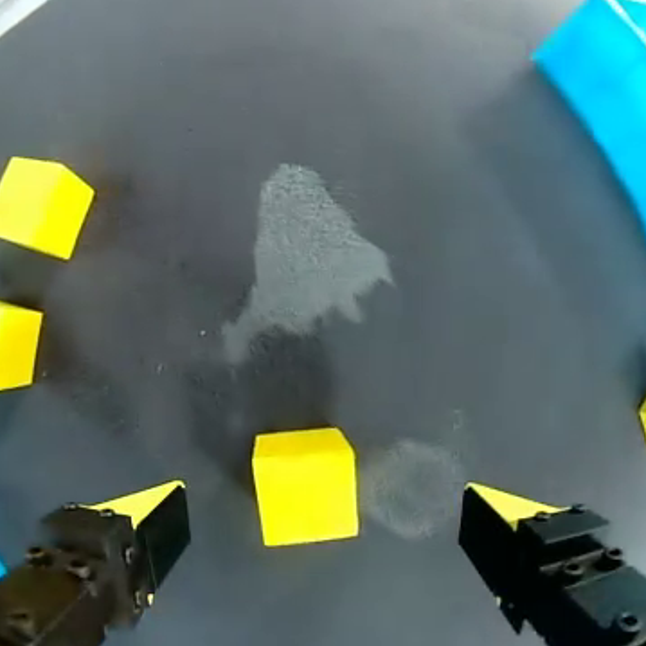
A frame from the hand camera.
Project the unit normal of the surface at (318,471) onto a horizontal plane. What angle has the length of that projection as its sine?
2 deg
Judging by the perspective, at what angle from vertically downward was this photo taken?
7 deg
